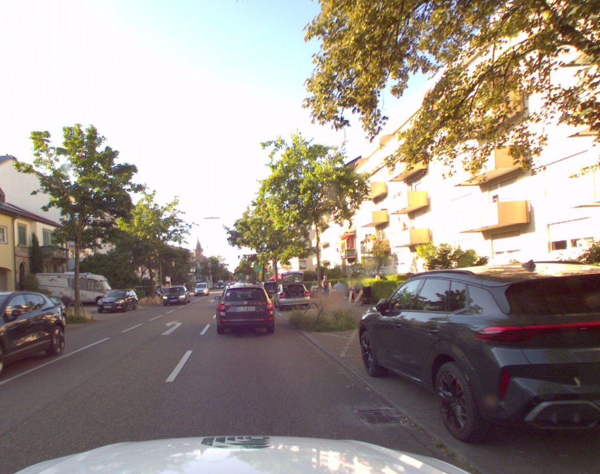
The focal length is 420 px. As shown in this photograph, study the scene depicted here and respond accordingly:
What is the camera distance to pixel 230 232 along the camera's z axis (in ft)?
146

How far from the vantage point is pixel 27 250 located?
3373 centimetres

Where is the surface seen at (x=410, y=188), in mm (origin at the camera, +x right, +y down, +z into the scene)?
(8605, -3730, 36726)

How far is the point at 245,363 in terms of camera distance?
765 cm

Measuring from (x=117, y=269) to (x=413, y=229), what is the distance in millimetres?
22927

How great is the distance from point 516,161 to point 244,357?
27.1ft

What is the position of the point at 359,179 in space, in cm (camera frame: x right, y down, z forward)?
(171, -172, 1384)

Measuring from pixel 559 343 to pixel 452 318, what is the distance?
899mm

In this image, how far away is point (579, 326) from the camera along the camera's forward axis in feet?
11.7

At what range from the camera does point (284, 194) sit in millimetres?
14328

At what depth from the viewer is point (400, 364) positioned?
5.39m

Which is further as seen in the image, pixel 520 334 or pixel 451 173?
pixel 451 173

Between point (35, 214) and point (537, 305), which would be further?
point (35, 214)

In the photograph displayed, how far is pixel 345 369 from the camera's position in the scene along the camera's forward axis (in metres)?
7.15

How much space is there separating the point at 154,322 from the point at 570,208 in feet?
60.3

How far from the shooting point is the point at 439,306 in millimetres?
4761

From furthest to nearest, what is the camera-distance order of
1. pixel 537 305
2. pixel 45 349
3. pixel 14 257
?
pixel 14 257 → pixel 45 349 → pixel 537 305

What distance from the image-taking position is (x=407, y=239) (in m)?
33.2

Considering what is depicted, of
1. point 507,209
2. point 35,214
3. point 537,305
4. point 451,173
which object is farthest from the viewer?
point 35,214

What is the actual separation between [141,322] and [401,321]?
14538 millimetres

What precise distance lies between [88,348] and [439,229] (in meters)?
26.8

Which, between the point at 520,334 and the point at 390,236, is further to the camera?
the point at 390,236

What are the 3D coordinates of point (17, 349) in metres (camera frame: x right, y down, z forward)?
(-5.34, 2.06, 6.94)
